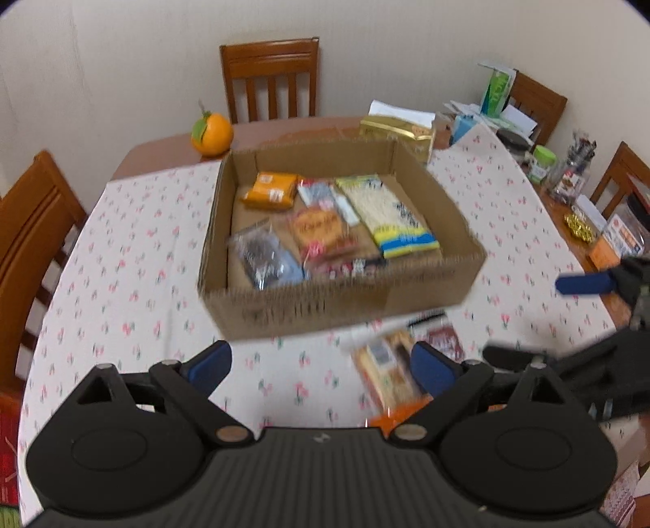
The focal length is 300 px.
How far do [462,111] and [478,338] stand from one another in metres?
1.135

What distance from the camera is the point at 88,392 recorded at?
6.6 cm

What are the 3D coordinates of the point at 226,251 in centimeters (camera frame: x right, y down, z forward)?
(-10.3, -2.4, 31.3)

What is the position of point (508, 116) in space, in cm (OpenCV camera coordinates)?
(88.7, -74.8, 109.9)

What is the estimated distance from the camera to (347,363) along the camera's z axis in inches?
10.35

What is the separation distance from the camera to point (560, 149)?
0.959m

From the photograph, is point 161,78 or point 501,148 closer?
point 501,148

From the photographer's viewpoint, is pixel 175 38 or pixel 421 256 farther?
pixel 175 38

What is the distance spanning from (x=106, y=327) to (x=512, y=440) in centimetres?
36.3

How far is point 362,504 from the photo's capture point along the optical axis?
38 mm

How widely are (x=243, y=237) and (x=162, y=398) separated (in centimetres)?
25.1

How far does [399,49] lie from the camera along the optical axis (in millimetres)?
1008

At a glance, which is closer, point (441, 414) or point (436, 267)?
point (441, 414)

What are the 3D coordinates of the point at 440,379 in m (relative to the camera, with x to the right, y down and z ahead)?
(0.047, 0.042, 0.109)

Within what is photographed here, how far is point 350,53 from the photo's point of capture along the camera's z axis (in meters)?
1.008

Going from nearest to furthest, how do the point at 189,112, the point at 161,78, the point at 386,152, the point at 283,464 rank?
the point at 283,464 < the point at 386,152 < the point at 161,78 < the point at 189,112

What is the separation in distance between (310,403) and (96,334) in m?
0.248

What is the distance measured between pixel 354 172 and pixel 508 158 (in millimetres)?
303

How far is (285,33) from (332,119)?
67.8 centimetres

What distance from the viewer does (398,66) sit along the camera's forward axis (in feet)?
3.508

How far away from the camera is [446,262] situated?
9.29 inches

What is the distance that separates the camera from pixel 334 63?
1.038m

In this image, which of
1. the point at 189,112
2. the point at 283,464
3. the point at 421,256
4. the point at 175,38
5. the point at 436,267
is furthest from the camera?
the point at 189,112
